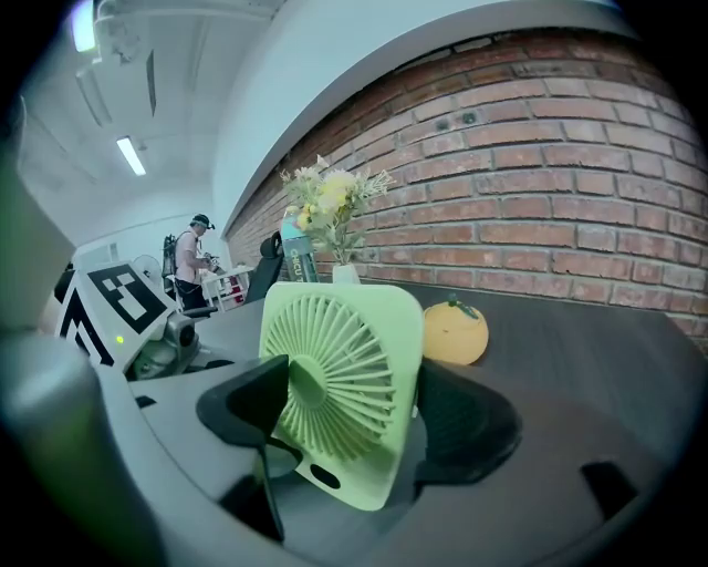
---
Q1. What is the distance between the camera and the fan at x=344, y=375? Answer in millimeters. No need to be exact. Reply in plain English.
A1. The picture puts the fan at x=344, y=375 at a depth of 81 mm.

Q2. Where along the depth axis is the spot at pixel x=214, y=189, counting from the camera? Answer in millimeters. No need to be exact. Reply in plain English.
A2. From the viewpoint of this photo, the spot at pixel x=214, y=189 is 2579 mm away.

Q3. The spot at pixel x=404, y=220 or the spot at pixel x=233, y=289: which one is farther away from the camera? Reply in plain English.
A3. Seen from the camera, of the spot at pixel x=404, y=220 and the spot at pixel x=233, y=289 the further one is the spot at pixel x=233, y=289.

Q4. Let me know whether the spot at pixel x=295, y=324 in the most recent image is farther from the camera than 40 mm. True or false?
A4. true

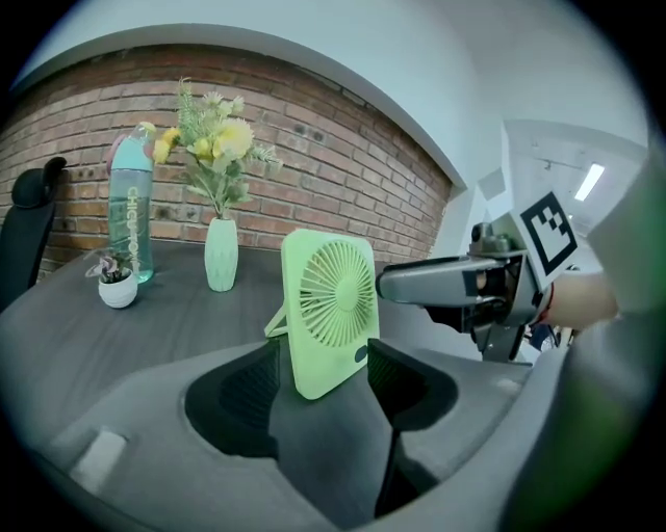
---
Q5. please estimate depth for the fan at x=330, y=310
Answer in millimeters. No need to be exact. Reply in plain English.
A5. The depth of the fan at x=330, y=310 is 149 mm.

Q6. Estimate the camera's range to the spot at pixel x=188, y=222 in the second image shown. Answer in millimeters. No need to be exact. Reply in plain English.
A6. The distance between the lens and the spot at pixel x=188, y=222 in the second image shown is 387 mm.

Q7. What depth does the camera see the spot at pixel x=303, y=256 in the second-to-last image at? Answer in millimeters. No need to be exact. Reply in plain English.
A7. Measured from the camera, the spot at pixel x=303, y=256 in the second-to-last image is 406 mm away.

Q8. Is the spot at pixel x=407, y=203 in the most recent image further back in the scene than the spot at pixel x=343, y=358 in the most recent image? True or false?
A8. true

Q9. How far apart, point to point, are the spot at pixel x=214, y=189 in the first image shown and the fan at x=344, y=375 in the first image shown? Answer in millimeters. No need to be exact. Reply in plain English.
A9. The estimated distance from the fan at x=344, y=375 in the first image shown to the spot at pixel x=214, y=189 in the first image shown is 4143 mm.

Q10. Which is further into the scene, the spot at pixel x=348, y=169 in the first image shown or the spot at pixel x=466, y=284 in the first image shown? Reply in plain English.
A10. Of the spot at pixel x=348, y=169 in the first image shown and the spot at pixel x=466, y=284 in the first image shown, the more distant from the viewpoint is the spot at pixel x=348, y=169 in the first image shown.

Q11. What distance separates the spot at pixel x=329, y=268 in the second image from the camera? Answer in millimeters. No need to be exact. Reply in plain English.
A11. The estimated depth of the spot at pixel x=329, y=268 in the second image from the camera is 154 mm.

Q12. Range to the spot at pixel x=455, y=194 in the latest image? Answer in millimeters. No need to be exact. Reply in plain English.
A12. Looking through the camera, the spot at pixel x=455, y=194 in the latest image is about 939 mm away.

